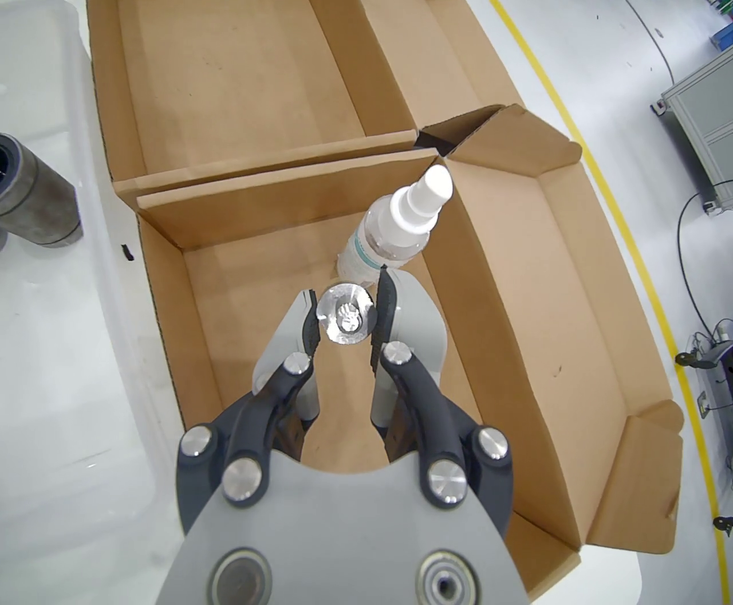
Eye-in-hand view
**Which has more distance from the camera: the spot at (606, 38) or the spot at (328, 238)?**
The spot at (606, 38)

**Compared with the white nozzle @ (425, 197), is the spot at (504, 346) closer to the camera?**
No

**Can you tell how far the spot at (346, 512) is from the camera?**
About 52 millimeters

**Can you tell how far the spot at (125, 103) is from the camera?**
About 209 millimeters

**Depth to the spot at (447, 424), please.**
About 69 millimeters

**Let me know the depth of the spot at (319, 118).**
About 268 millimeters

